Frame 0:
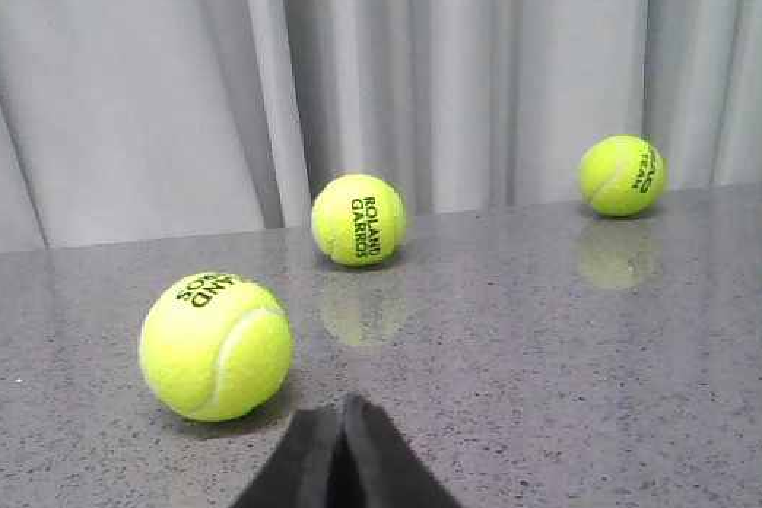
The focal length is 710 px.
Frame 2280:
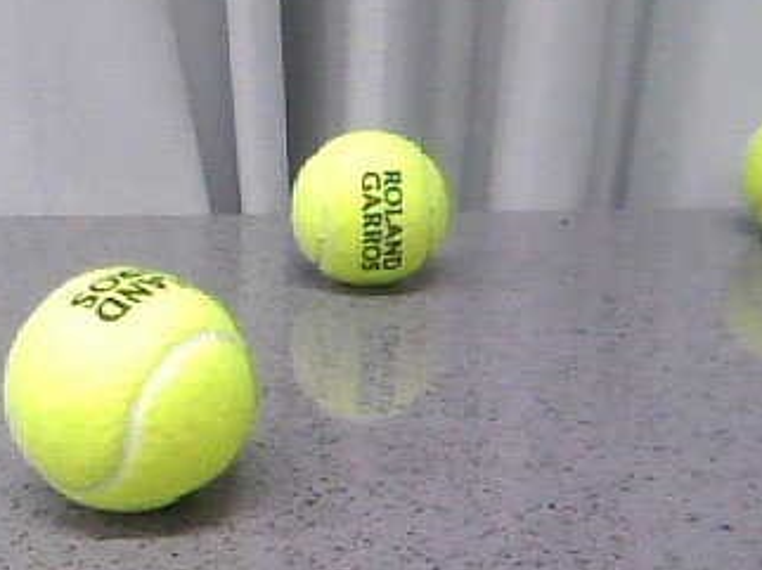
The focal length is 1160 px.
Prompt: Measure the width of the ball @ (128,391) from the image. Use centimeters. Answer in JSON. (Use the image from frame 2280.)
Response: {"answer_cm": 6.7}

